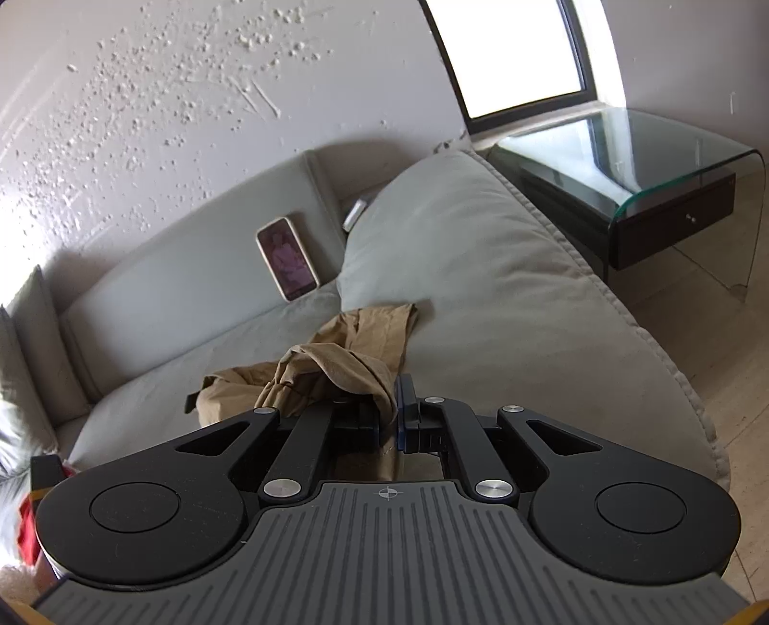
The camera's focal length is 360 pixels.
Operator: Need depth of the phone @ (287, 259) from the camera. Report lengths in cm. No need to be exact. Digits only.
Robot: 69
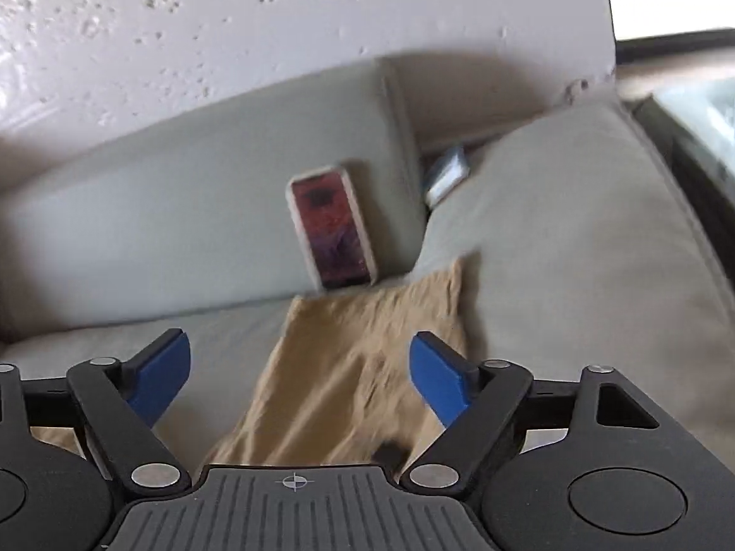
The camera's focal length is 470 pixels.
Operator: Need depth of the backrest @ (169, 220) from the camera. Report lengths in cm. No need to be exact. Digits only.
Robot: 70
